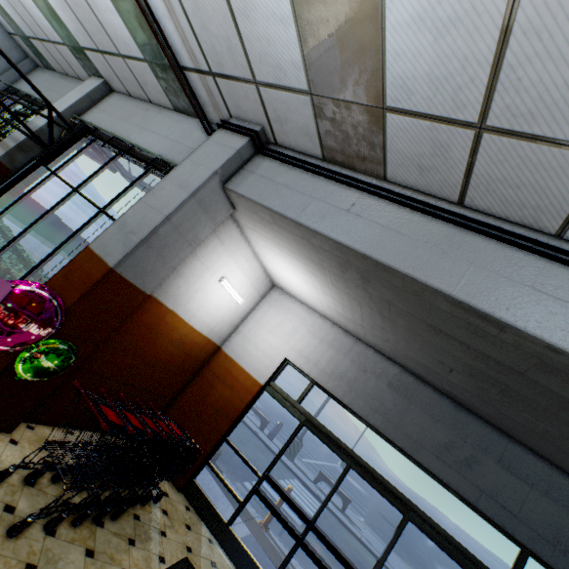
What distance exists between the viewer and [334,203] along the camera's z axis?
3685mm

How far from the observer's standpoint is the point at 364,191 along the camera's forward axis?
361 cm

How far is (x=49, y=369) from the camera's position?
330cm

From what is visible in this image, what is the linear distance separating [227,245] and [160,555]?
4.32 meters

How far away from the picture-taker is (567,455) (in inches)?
143

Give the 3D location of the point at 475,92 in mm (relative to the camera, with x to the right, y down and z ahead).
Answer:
(1435, -1438, 2302)

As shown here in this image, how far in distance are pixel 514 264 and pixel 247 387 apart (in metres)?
4.79

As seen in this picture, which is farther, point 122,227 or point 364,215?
point 122,227

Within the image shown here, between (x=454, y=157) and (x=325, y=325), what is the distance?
397cm

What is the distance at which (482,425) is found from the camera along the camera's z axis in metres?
4.63

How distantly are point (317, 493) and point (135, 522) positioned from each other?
1124 cm

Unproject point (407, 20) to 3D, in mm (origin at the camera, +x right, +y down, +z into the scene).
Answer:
(898, -1916, 2258)

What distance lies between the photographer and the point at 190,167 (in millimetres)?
4444

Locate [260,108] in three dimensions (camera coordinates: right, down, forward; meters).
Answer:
(-0.32, -2.34, 4.20)

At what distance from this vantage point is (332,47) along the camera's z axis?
2.82 metres

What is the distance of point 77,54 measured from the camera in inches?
278

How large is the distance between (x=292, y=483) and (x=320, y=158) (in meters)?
12.2

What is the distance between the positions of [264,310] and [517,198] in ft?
16.2

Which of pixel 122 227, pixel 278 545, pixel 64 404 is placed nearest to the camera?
pixel 122 227

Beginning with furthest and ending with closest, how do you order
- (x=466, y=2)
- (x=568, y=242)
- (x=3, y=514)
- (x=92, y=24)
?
(x=92, y=24), (x=3, y=514), (x=568, y=242), (x=466, y=2)

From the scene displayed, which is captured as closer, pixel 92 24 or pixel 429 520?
pixel 429 520

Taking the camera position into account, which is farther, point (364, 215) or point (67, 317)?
point (67, 317)

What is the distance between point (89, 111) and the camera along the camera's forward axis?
23.3 ft
